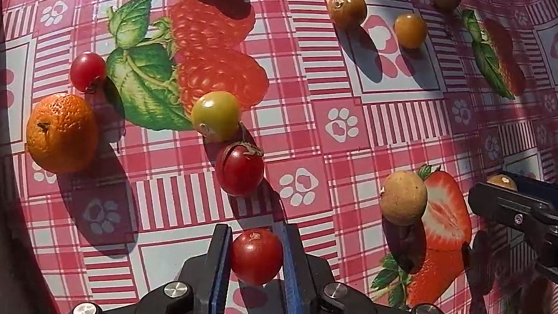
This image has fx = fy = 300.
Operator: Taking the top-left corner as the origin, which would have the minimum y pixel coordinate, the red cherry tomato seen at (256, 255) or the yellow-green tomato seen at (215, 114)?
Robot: the yellow-green tomato
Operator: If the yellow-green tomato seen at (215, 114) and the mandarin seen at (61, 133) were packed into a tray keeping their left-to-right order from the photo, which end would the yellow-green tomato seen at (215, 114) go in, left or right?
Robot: right
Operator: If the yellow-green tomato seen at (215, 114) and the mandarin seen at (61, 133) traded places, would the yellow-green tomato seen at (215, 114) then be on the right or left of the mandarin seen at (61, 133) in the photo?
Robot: left
